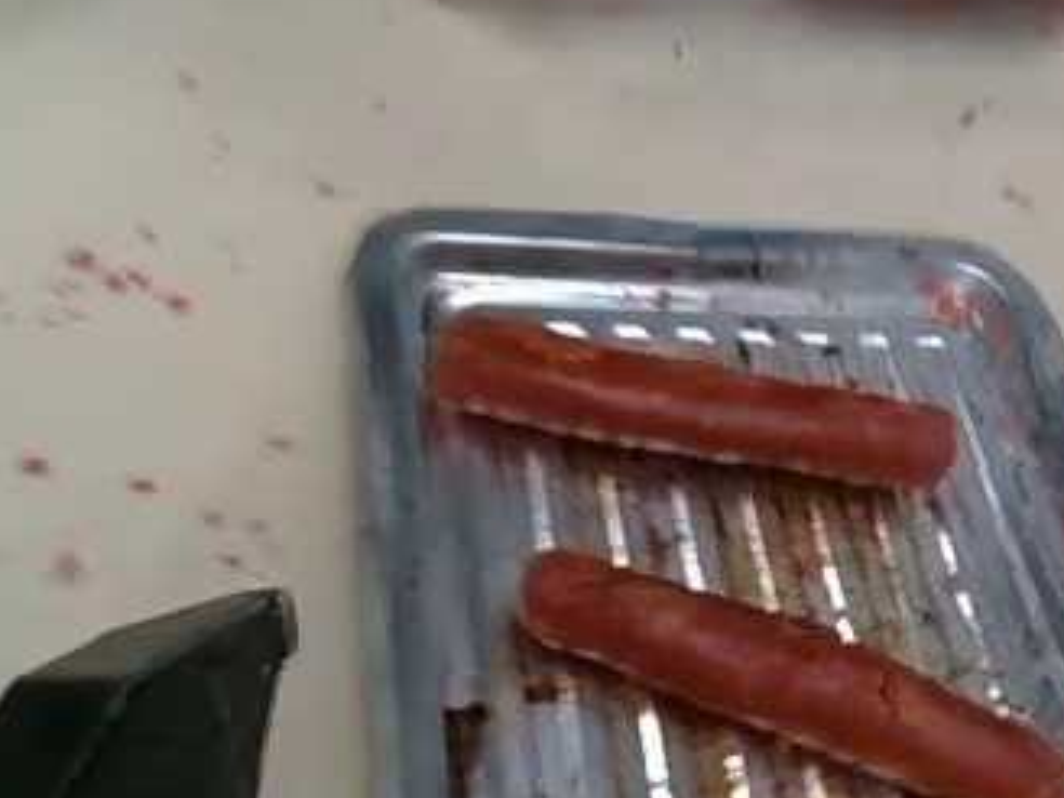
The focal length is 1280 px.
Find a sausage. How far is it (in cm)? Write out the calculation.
Position in the image: (757, 666)
Endpoints: (779, 735), (822, 626)
Apparent span = √((822 - 779)² + (735 - 626)²) = 117 px
Real span ≈ 1.7 cm
Distance = focal length · real span / apparent span = 1280 · 1.7 / 117 = 18.6 cm
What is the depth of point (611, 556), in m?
0.21
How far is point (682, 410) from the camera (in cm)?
21.6
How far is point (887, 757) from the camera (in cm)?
19.0
